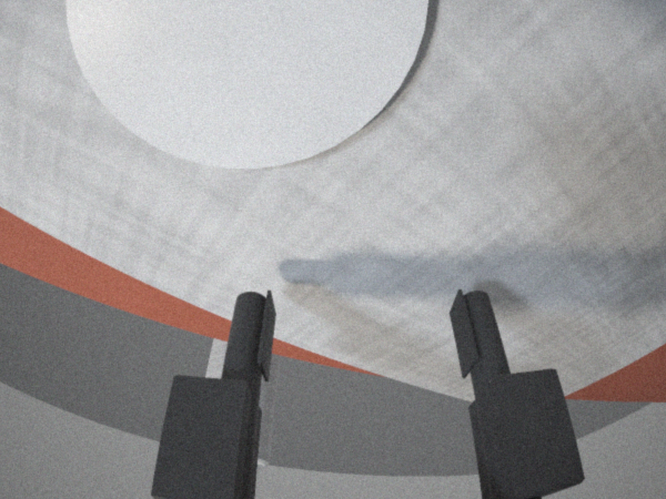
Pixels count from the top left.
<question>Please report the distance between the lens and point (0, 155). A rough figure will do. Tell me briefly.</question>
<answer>It's 98 millimetres away.</answer>
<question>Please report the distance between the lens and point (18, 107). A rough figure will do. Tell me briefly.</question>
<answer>It's 85 millimetres away.</answer>
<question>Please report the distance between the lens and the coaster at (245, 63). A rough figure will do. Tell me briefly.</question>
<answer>It's 79 millimetres away.</answer>
